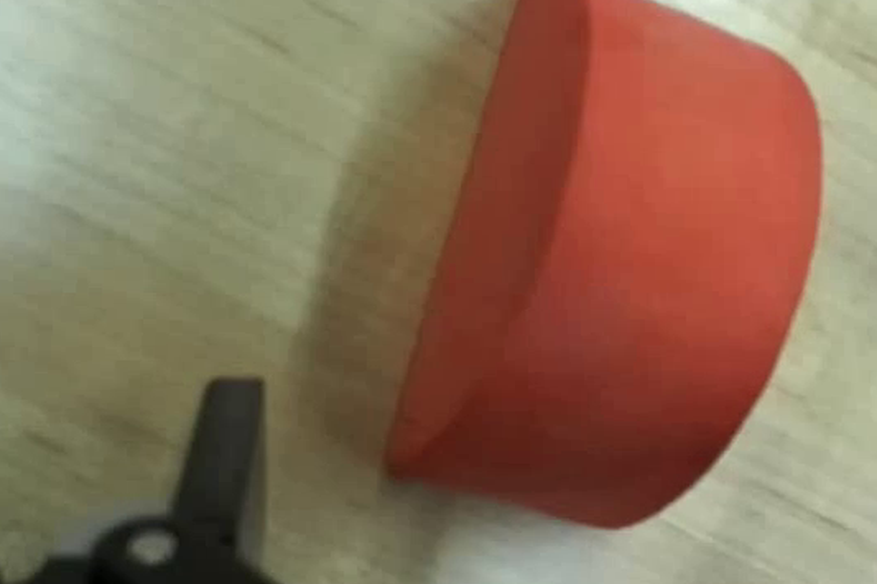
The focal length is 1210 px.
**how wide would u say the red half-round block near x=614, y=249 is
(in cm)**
5.3 cm

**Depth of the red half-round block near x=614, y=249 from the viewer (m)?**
0.150 m

